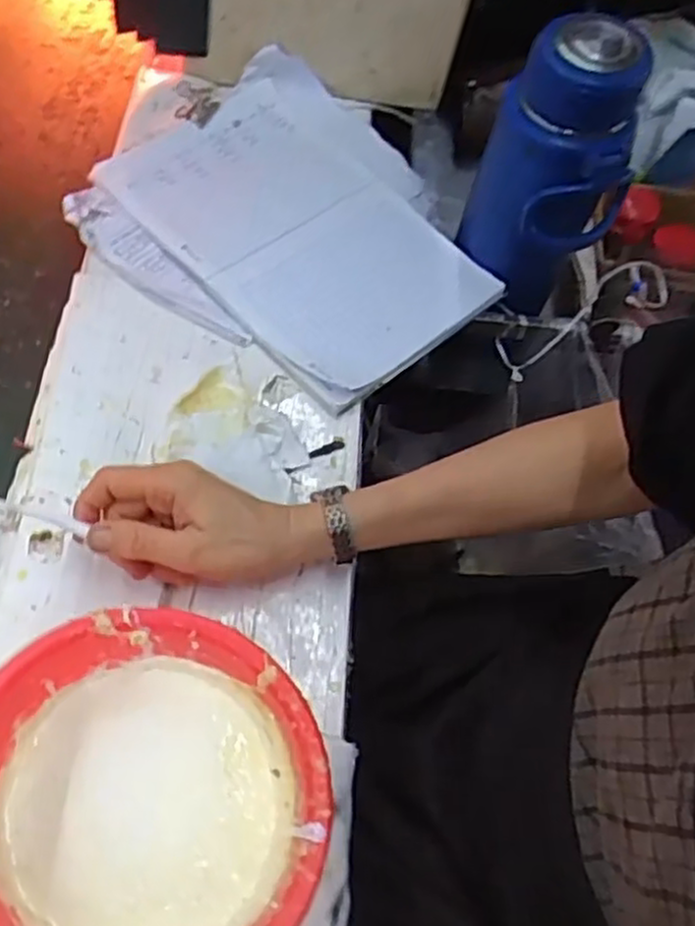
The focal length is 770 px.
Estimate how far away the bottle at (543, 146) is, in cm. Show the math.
Edges: (611, 16), (511, 312)
Physical size ≈ 24.3 cm
Size in the image = √((611 − 511)² + (312 − 16)²) = 312 px
Depth = focal length × physical size ÷ size in the image = 770 × 24.3 ÷ 312 = 60.0 cm
